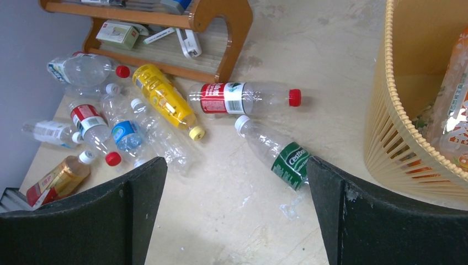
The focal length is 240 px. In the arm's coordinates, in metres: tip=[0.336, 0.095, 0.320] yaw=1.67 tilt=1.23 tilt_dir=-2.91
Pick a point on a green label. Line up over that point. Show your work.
Green label: at (290, 168)
Where the gripper would land: (300, 193)
Gap right in the picture ≈ -0.006 m
Gap up in the picture ≈ 0.035 m
Picture right, in the arm's axes = (cos(yaw), sin(yaw)) = (cos(1.67), sin(1.67)) = (-0.099, 0.995)
Picture up, in the arm's axes = (-sin(yaw), cos(yaw)) = (-0.995, -0.099)
Move = gap right × picture right + gap up × picture up = -0.006 × (-0.099, 0.995) + 0.035 × (-0.995, -0.099) = (-0.034, -0.009) m
Goal = tip + move = (0.336, 0.095) + (-0.034, -0.009) = (0.302, 0.086) m
Distance to move = √((-0.034)² + (-0.009)²) = 0.035 m
Lined up already (within 0.02 m)? 0.035 ≥ 0.02, so no
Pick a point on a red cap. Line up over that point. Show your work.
Red cap: at (294, 92)
Where the gripper would land: (300, 193)
Gap right in the picture ≈ 0.011 m, after correcting for the viewing angle (in raw pixels, the point is left of the landing spot)
Gap up in the picture ≈ 0.173 m
Picture right, in the arm's axes = (cos(yaw), sin(yaw)) = (cos(1.67), sin(1.67)) = (-0.099, 0.995)
Picture up, in the arm's axes = (-sin(yaw), cos(yaw)) = (-0.995, -0.099)
Move = gap right × picture right + gap up × picture up = 0.011 × (-0.099, 0.995) + 0.173 × (-0.995, -0.099) = (-0.173, -0.006) m
Goal = tip + move = (0.336, 0.095) + (-0.173, -0.006) = (0.163, 0.089) m
Distance to move = √((-0.173)² + (-0.006)²) = 0.173 m
Lined up already (within 0.02 m)? 0.173 ≥ 0.02, so no
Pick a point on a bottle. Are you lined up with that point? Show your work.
Bottle: at (278, 151)
Where the gripper would land: (300, 193)
Gap right in the picture ≈ -0.023 m
Gap up in the picture ≈ 0.066 m
Picture right, in the arm's axes = (cos(yaw), sin(yaw)) = (cos(1.67), sin(1.67)) = (-0.099, 0.995)
Picture up, in the arm's axes = (-sin(yaw), cos(yaw)) = (-0.995, -0.099)
Move = gap right × picture right + gap up × picture up = -0.023 × (-0.099, 0.995) + 0.066 × (-0.995, -0.099) = (-0.063, -0.029) m
Goal = tip + move = (0.336, 0.095) + (-0.063, -0.029) = (0.273, 0.066) m
Distance to move = √((-0.063)² + (-0.029)²) = 0.069 m
Lined up (within 0.02 m)? 0.069 ≥ 0.02, so no
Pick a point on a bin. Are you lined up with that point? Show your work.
Bin: at (426, 23)
Where the gripper would land: (300, 193)
Gap right in the picture ≈ 0.186 m
Gap up in the picture ≈ 0.186 m
Picture right, in the arm's axes = (cos(yaw), sin(yaw)) = (cos(1.67), sin(1.67)) = (-0.099, 0.995)
Picture up, in the arm's axes = (-sin(yaw), cos(yaw)) = (-0.995, -0.099)
Move = gap right × picture right + gap up × picture up = 0.186 × (-0.099, 0.995) + 0.186 × (-0.995, -0.099) = (-0.203, 0.167) m
Goal = tip + move = (0.336, 0.095) + (-0.203, 0.167) = (0.133, 0.262) m
Distance to move = √((-0.203)² + 0.167²) = 0.263 m
Lined up (within 0.02 m)? 0.263 ≥ 0.02, so no
